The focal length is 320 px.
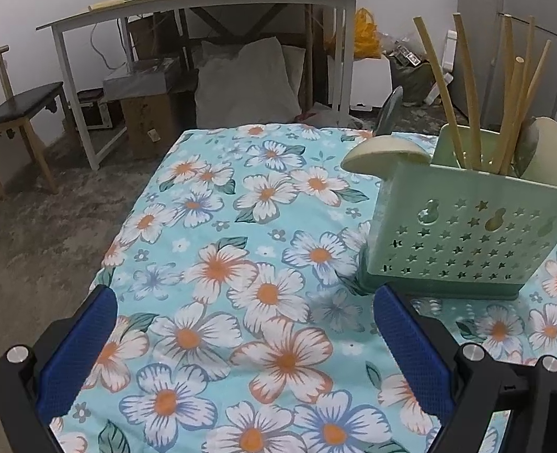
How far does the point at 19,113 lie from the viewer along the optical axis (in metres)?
0.91

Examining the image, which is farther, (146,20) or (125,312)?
(146,20)

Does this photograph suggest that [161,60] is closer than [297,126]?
No

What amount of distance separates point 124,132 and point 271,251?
157.9 cm

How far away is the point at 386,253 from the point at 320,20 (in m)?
1.89

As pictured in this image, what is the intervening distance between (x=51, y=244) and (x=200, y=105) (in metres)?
0.87

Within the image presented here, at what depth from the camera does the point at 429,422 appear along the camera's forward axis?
186 mm

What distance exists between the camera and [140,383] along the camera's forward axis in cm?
20.0

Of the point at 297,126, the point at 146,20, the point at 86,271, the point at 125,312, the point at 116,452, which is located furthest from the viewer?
the point at 146,20

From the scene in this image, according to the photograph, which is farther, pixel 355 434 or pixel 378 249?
pixel 378 249

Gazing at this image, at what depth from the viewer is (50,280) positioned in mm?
852

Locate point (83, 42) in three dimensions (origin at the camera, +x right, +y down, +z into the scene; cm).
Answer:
(-126.7, -119.8, 157.1)

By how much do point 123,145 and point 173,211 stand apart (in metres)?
1.38

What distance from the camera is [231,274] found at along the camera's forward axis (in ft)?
0.90

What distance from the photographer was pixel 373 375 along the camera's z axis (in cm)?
21.5

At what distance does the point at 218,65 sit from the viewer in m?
1.28

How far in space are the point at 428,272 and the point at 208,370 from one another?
0.654 ft

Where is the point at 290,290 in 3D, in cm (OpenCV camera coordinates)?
(1.0, 5.2, 26.2)

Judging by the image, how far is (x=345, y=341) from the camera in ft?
0.74

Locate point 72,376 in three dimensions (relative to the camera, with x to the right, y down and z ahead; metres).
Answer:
(-0.054, 0.043, 0.068)

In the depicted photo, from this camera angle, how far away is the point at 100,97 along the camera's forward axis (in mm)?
1540

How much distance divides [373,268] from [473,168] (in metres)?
0.12

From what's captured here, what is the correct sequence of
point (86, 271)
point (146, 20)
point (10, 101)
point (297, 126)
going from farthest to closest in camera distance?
point (146, 20) > point (10, 101) > point (86, 271) > point (297, 126)
